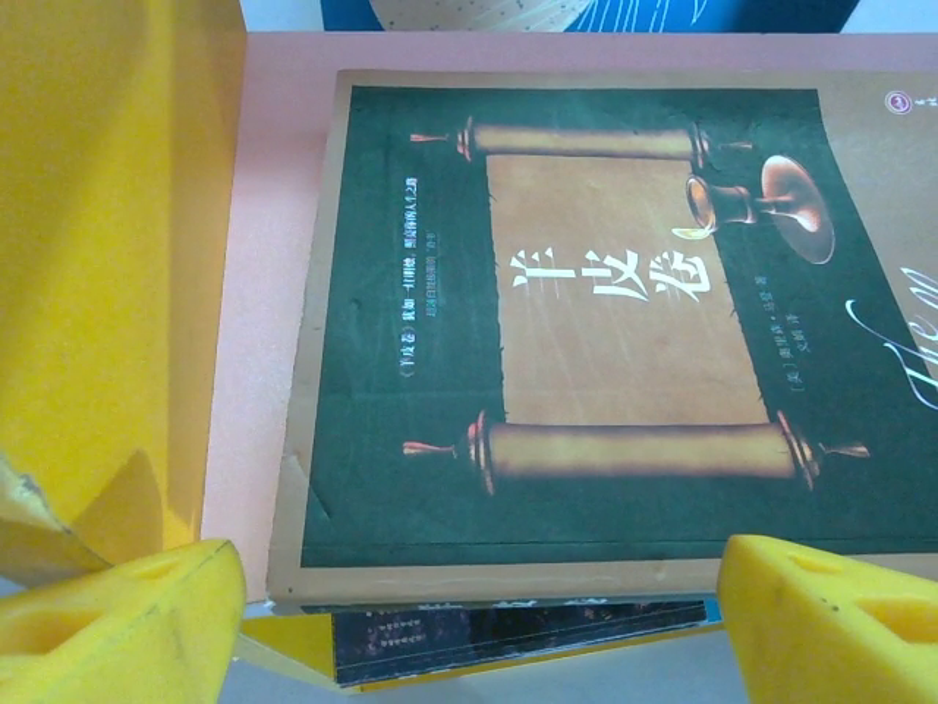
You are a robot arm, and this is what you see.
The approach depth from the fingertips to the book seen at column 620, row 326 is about 5.4 centimeters.
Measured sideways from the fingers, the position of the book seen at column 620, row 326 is 3.3 centimeters right.
